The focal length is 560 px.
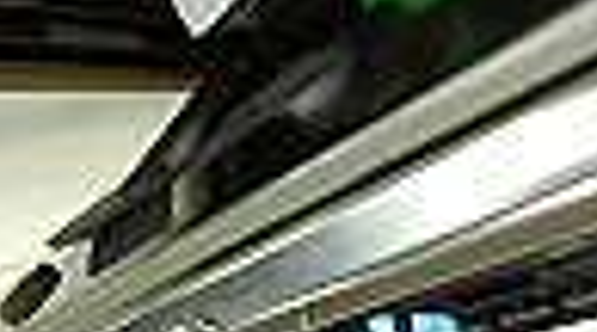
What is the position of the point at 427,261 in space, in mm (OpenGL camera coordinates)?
(52, -39, -221)

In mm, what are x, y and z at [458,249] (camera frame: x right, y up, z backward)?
(62, -32, -212)

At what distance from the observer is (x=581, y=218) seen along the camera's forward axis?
189 millimetres

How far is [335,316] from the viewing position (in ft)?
0.818

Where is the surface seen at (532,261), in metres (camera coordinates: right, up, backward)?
(0.088, -0.036, -0.202)

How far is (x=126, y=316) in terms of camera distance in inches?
12.69

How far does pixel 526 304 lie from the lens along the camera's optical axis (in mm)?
214

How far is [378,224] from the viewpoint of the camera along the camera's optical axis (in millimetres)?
221

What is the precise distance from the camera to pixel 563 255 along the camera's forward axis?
0.644 ft

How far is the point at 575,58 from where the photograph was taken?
7.05 inches

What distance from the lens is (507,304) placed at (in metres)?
0.216

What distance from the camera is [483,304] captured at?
0.219 m

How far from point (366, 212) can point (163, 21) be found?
62.8 centimetres
